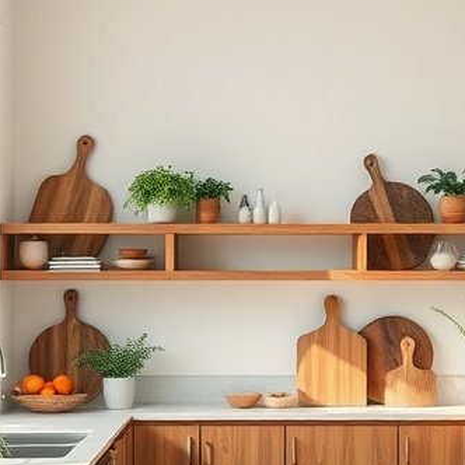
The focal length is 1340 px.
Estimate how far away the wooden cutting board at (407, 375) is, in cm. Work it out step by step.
Endpoints: (409, 336), (409, 407)
Actual size: about 34.6 cm
Size in pixels = 407 - 336 = 71 px
Depth = focal length * actual size / size in pixels = 1340 * 34.6 / 71 = 653.0 cm
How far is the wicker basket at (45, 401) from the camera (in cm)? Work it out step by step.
Endpoints: (11, 401), (88, 401)
Actual size: about 35.1 cm
Size in pixels = 88 - 11 = 77 px
Depth = focal length * actual size / size in pixels = 1340 * 35.1 / 77 = 610.8 cm
